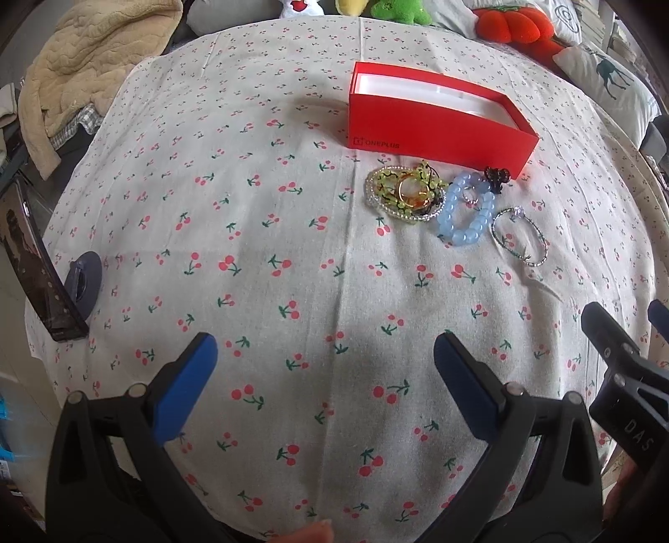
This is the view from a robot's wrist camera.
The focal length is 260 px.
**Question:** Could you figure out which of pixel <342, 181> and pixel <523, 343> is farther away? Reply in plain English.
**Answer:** Pixel <342, 181>, by depth.

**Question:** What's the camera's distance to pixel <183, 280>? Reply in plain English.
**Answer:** 16.0 cm.

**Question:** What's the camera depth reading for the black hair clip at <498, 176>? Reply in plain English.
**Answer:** About 17.9 cm.

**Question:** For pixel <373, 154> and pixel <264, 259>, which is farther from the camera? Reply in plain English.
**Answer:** Pixel <373, 154> sits farther back.

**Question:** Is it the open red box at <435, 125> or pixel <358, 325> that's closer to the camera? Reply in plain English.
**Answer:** That would be pixel <358, 325>.

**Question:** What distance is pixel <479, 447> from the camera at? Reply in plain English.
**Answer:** I'd say 9.8 cm.

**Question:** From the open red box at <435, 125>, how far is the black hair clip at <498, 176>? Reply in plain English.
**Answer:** Roughly 7.2 cm in a straight line.

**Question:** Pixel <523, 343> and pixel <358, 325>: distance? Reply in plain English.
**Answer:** I'd say 11.1 cm.

